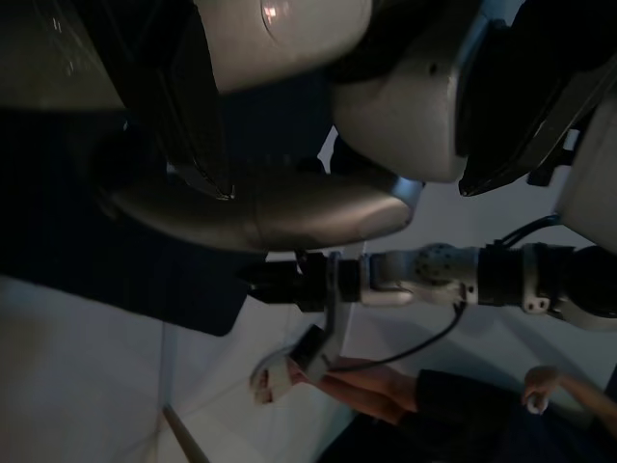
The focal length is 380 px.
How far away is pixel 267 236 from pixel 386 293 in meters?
0.14

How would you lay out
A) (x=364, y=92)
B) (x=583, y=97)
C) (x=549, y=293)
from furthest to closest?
(x=549, y=293) > (x=364, y=92) > (x=583, y=97)

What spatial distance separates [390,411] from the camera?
1172mm

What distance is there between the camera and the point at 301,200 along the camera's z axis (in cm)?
35.3

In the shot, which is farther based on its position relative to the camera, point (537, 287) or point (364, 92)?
point (537, 287)

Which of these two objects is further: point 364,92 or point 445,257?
point 445,257

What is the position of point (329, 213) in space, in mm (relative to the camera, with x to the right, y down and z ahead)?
(19, -18, 347)

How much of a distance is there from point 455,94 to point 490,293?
21.1cm

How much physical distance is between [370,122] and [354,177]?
0.331 ft

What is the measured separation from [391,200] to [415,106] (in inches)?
4.90

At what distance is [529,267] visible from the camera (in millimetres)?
332

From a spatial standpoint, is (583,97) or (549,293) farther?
(549,293)

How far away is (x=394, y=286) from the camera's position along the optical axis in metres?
0.40

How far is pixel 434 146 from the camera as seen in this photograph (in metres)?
0.23

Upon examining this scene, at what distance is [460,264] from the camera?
36.2 centimetres

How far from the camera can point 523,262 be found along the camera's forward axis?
1.107 feet

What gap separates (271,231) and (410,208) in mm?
131

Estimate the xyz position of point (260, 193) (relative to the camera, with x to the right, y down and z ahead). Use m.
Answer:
(-0.045, -0.038, 0.366)

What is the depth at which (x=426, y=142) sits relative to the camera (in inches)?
9.06

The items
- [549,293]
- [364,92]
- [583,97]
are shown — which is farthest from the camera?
[549,293]

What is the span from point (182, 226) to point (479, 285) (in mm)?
305

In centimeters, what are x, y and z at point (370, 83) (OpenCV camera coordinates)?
(3.8, -9.0, 22.9)

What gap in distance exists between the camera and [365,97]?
23.5 centimetres
